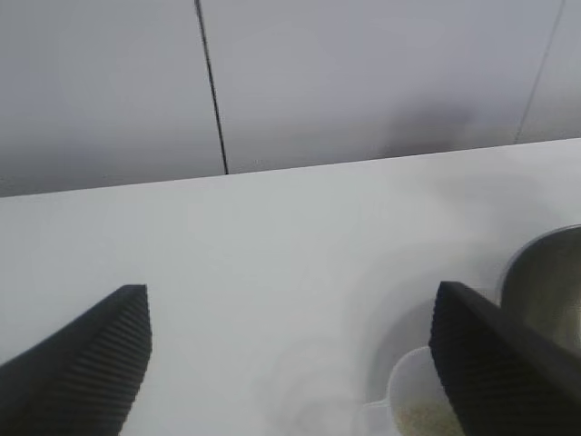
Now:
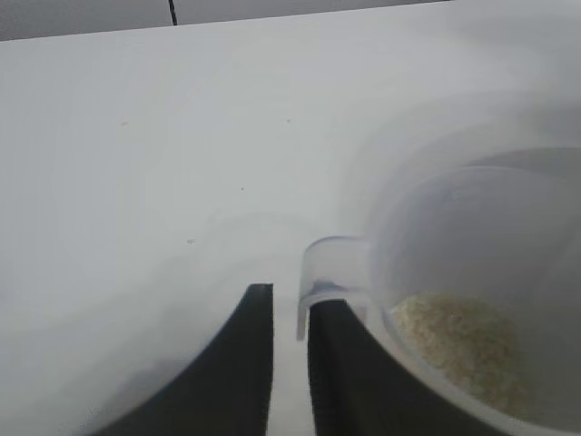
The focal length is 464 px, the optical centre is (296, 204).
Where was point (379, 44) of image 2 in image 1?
[365, 208]
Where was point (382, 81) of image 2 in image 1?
[365, 241]
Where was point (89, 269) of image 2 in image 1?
[189, 386]
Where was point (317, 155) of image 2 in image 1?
[322, 303]
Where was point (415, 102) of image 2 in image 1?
[386, 260]
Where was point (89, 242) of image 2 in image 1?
[186, 367]
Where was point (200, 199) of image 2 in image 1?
[250, 336]
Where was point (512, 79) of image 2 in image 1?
[451, 243]
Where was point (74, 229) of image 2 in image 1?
[176, 357]
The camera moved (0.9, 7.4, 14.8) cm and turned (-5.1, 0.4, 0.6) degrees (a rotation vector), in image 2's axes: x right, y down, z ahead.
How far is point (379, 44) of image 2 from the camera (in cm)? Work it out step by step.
Same point in image 1: (365, 208)
Lens distortion: small
Corrected for the turn = (365, 208) rotated by (5.1, -0.4, -0.6) degrees = (362, 166)
Parallax in y = 166 − 44 = 122 px
Pixels from centre = 166 − 204 = -38 px
Depth = (focal length × move down − pixels from centre × move ahead) ÷ parallax = (464 × 7.4 − (-38) × 14.8) ÷ 122 = (3433.6 − (-562.4)) ÷ 122 = 3996 ÷ 122 = 32.8 cm
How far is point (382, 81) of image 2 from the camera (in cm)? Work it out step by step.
Same point in image 1: (365, 241)
Lens distortion: small
Corrected for the turn = (365, 241) rotated by (5.1, -0.4, -0.6) degrees = (362, 199)
Parallax in y = 199 − 81 = 118 px
Pixels from centre = 199 − 204 = -5 px
Depth = (focal length × move down − pixels from centre × move ahead) ÷ parallax = (464 × 7.4 − (-5) × 14.8) ÷ 118 = (3433.6 − (-74)) ÷ 118 = 3507.6 ÷ 118 = 29.7 cm
